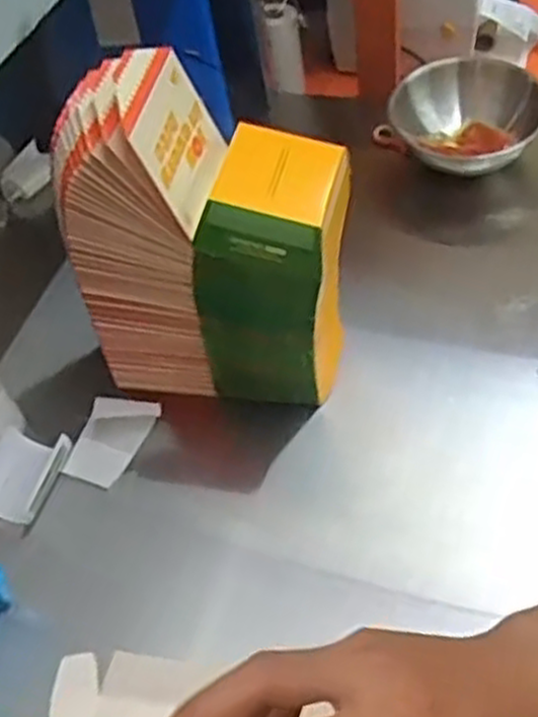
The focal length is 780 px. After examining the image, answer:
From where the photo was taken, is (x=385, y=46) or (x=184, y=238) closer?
(x=184, y=238)

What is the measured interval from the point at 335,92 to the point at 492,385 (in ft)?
1.89

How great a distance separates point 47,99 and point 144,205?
517mm

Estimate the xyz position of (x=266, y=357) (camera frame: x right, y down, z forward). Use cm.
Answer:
(0.0, -0.3, 72.6)

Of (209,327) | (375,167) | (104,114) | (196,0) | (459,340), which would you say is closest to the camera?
(104,114)

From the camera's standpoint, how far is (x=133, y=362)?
79.0 centimetres

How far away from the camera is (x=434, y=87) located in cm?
95.3

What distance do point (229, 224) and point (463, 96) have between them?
0.54m

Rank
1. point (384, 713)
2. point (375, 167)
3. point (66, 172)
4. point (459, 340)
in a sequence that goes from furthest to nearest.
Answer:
point (375, 167) → point (459, 340) → point (66, 172) → point (384, 713)

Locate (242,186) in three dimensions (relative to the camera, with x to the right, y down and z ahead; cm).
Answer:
(-2.1, -14.6, 64.8)

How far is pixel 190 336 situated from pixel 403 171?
59.5 cm

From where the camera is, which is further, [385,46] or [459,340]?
[385,46]

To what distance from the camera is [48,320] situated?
41.21 inches

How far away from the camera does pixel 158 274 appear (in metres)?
0.67

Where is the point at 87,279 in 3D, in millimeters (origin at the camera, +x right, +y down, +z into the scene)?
(-157, -72, 701)

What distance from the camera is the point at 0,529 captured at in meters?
0.79

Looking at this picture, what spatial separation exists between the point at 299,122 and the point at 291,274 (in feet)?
2.01

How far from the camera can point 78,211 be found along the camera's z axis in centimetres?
63.1

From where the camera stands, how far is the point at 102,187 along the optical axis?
59.8 centimetres

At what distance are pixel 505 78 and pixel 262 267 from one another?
1.748 ft

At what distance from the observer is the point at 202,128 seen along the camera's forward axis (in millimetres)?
636

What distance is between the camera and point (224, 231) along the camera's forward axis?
0.60 meters

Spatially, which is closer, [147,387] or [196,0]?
[147,387]
